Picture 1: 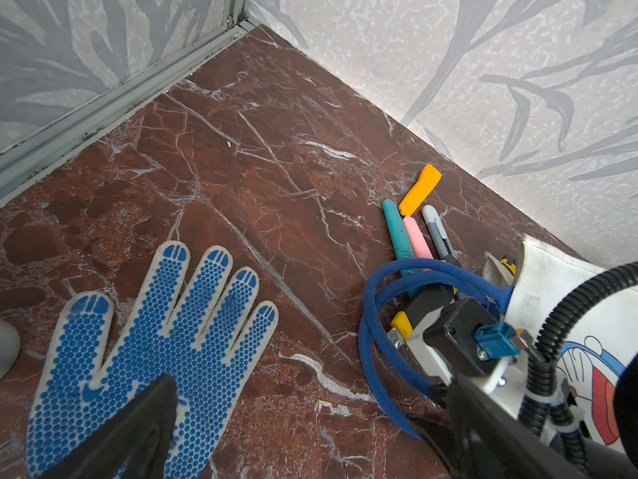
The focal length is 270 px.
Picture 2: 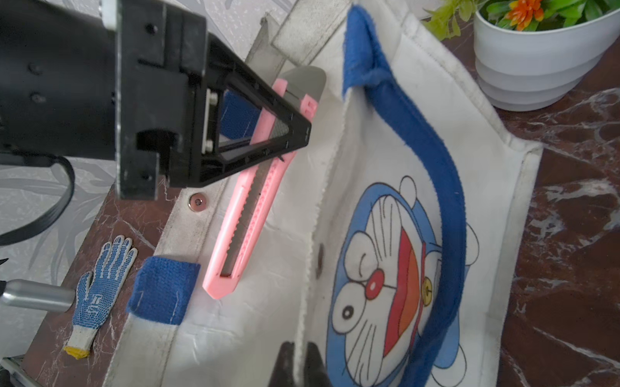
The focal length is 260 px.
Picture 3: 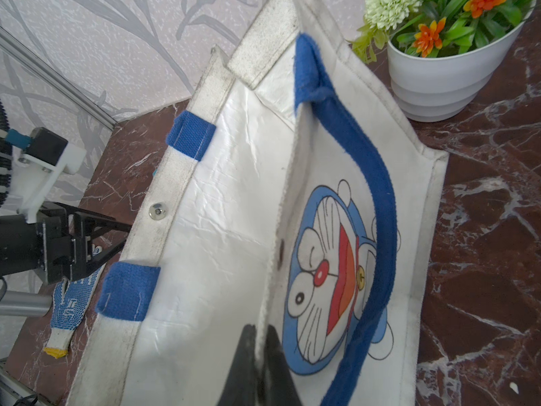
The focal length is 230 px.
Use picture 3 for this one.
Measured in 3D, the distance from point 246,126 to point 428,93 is 0.246 m.
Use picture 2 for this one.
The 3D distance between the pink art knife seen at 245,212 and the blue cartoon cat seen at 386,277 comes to 0.095 m.
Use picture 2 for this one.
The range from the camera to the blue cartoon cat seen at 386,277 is 0.138 m.
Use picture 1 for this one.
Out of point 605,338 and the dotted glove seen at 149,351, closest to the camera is the dotted glove seen at 149,351.
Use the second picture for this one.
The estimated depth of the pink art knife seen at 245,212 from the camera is 0.171 m.
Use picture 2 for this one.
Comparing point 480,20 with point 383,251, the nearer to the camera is point 383,251.
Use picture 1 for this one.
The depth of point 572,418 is 0.143 m.
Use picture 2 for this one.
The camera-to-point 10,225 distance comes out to 0.565 m.
